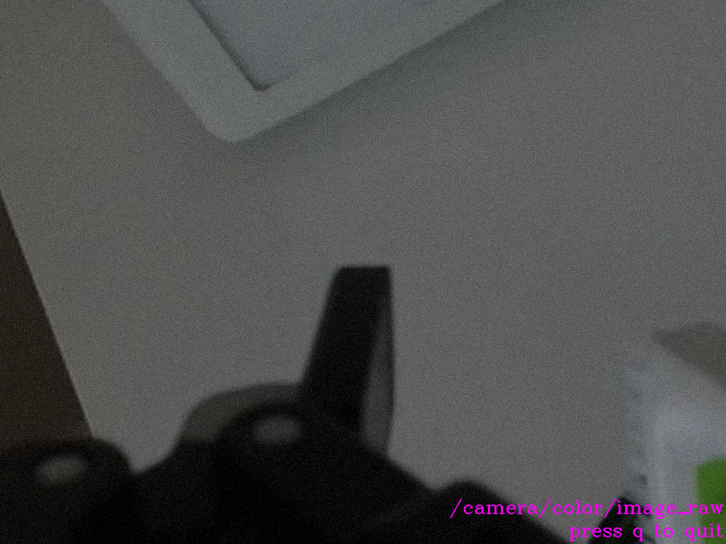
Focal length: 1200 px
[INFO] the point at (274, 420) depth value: 12 cm
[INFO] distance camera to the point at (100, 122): 54 cm
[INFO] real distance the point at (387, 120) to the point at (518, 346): 12 cm
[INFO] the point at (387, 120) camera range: 48 cm
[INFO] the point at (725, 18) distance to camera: 44 cm
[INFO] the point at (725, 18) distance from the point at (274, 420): 37 cm
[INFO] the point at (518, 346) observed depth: 42 cm
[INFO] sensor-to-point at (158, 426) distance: 46 cm
